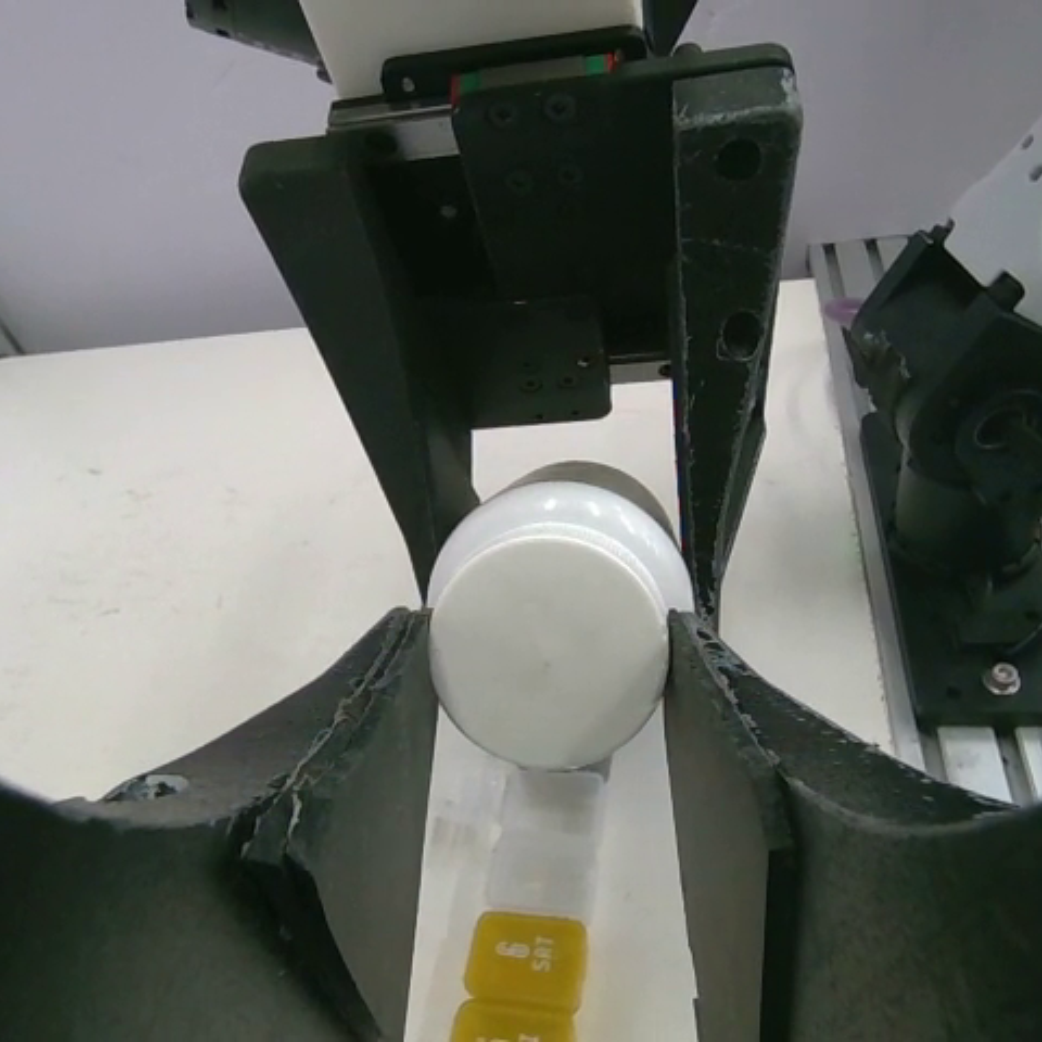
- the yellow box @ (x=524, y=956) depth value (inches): 11.4
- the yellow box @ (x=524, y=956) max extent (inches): 1.6
